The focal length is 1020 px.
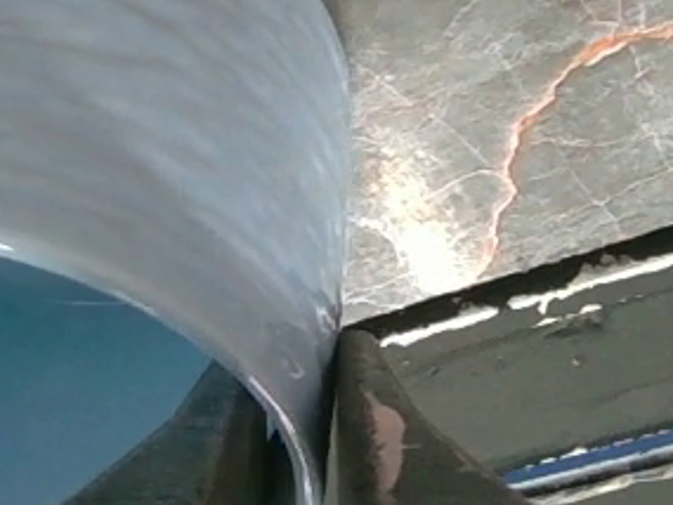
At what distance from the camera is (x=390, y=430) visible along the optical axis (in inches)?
3.99

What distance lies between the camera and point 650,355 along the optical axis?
23.9 centimetres

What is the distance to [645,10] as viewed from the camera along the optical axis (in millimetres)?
178

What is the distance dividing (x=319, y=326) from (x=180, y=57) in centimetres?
3.8

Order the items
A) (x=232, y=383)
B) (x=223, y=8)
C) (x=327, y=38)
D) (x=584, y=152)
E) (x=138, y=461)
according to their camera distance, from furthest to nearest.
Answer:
(x=584, y=152) > (x=327, y=38) > (x=223, y=8) > (x=232, y=383) > (x=138, y=461)

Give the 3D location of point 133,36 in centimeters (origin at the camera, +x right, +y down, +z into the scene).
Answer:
(-2.5, -2.7, 12.4)

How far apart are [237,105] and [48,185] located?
3.3cm

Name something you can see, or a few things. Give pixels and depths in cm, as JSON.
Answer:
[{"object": "blue mug", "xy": [5, 81], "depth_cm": 11.2}]

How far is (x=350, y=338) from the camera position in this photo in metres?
0.136

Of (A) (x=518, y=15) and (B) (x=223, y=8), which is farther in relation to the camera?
(A) (x=518, y=15)

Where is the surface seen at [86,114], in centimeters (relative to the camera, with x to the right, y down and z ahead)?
(-2.8, -1.5, 11.3)

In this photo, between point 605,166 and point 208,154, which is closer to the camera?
point 208,154

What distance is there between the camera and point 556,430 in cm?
25.6

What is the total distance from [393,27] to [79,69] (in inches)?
2.98

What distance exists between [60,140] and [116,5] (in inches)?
1.01

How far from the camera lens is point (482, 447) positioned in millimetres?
260

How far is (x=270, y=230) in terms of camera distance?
0.124 meters

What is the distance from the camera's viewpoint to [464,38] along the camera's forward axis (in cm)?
18.1
